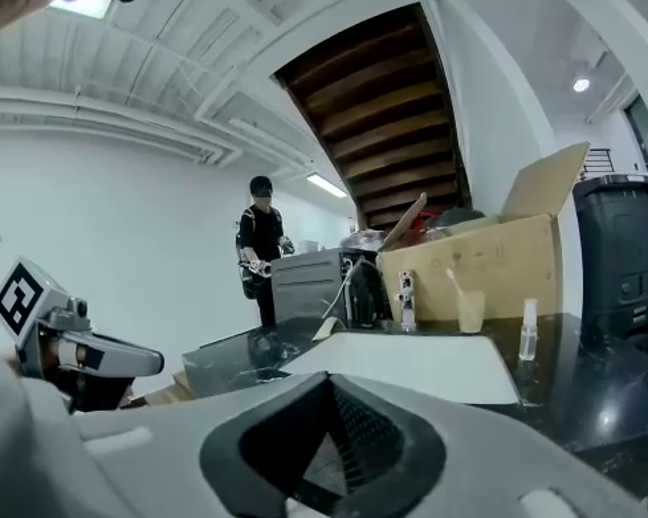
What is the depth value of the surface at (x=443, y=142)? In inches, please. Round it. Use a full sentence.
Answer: The camera sees the surface at (x=443, y=142) at a depth of 64 inches.
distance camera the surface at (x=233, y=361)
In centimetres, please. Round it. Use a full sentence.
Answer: The distance from the camera to the surface at (x=233, y=361) is 41 centimetres.
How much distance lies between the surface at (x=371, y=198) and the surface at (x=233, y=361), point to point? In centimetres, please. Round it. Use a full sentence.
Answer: The distance separating the surface at (x=371, y=198) and the surface at (x=233, y=361) is roughly 233 centimetres.
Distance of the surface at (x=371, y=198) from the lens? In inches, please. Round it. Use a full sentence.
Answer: Measured from the camera, the surface at (x=371, y=198) is 93 inches away.
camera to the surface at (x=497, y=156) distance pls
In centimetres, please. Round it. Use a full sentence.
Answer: Seen from the camera, the surface at (x=497, y=156) lies at a depth of 96 centimetres.
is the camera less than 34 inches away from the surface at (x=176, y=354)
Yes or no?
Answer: no
